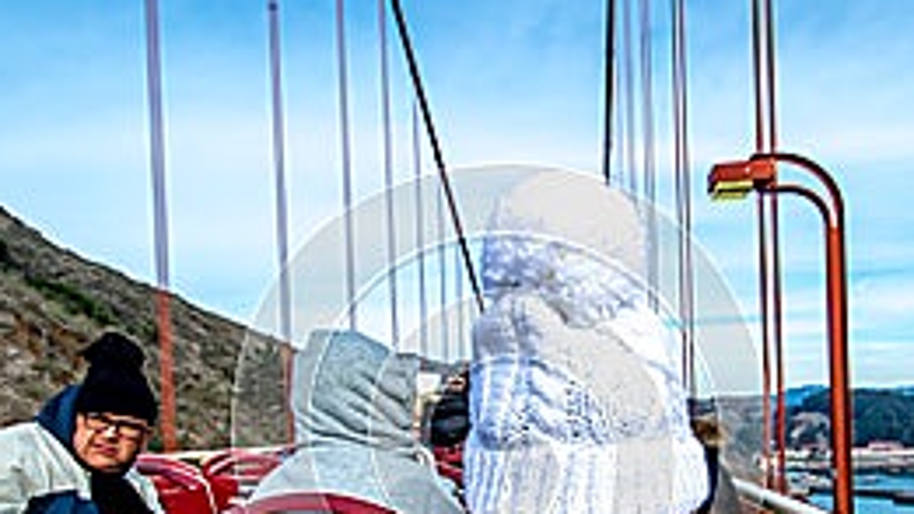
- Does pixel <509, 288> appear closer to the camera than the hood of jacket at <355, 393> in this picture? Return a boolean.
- true
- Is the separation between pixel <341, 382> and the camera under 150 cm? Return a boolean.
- false
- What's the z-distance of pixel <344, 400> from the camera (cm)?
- 319.5 cm
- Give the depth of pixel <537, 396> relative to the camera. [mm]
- 2421 mm
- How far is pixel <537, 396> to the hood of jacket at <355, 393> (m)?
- 0.818 m
